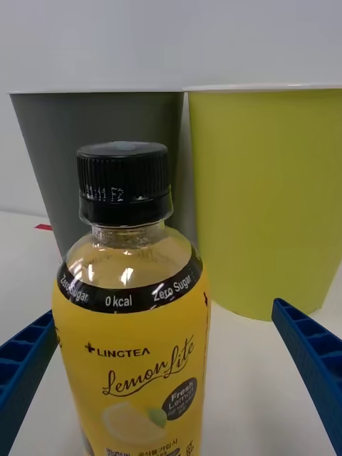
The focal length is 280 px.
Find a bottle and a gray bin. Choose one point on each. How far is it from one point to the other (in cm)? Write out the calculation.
Bottle: pixel (132, 341), depth ≈ 8.6 cm
Gray bin: pixel (60, 149), depth ≈ 28.1 cm
Difference in the image plane ≈ 15.1 cm
Depth difference = 28.1 - 8.6 = 19.5 cm
Straight-line distance = √(difference in the image plane² + depth difference²) = √(15.1² + 19.5²) = 24.7 cm
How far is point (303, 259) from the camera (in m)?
0.264
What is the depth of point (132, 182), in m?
0.083
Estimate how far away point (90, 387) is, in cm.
9.9
